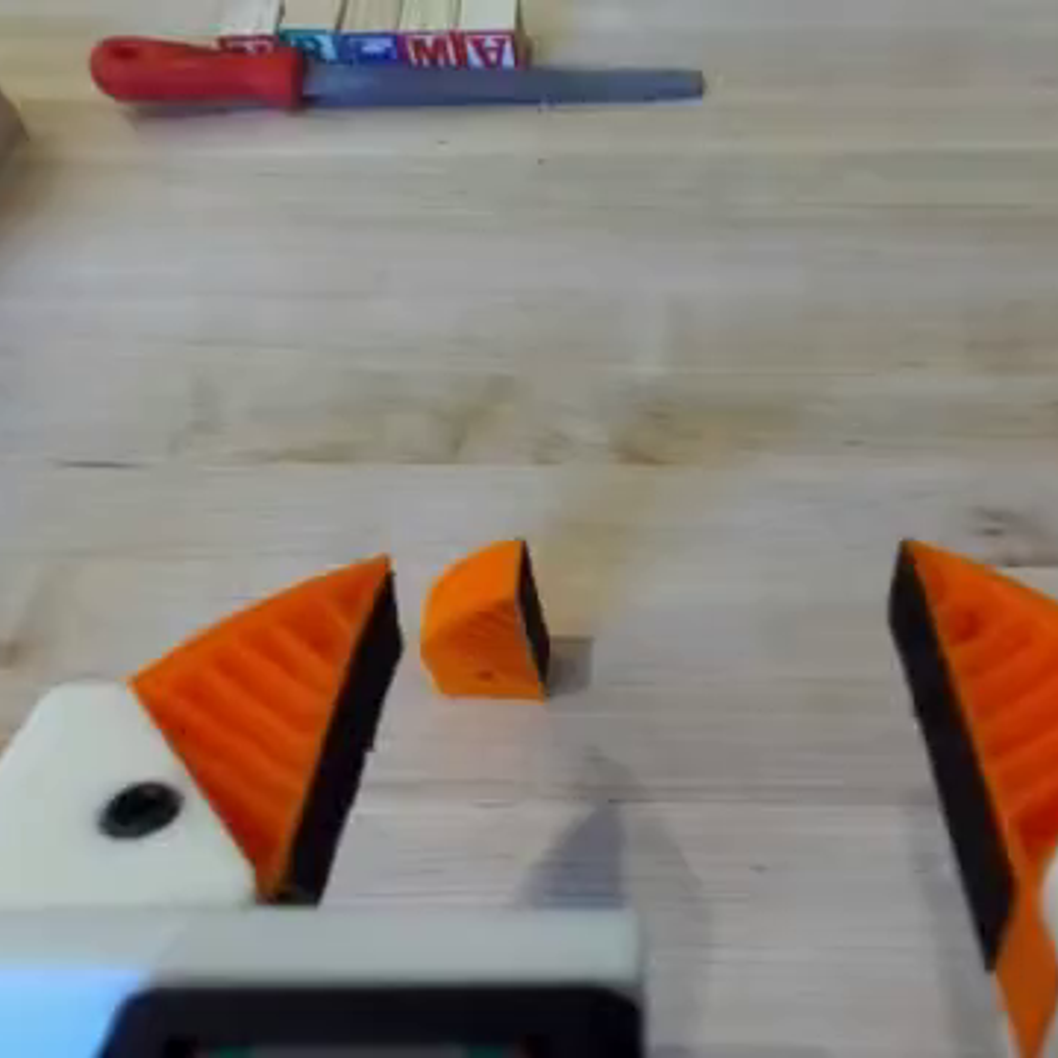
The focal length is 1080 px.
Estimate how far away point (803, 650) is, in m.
0.396
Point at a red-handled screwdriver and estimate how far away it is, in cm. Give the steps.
Position in the image: (148, 72)
Edge pixels: (92, 68), (702, 91)
Size in pixels = √((702 − 92)² + (91 − 68)²) = 610 px
Actual size ≈ 30.7 cm
Distance = focal length × actual size / size in pixels = 1080 × 30.7 / 610 = 54.4 cm
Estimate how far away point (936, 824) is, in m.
0.362
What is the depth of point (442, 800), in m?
0.372
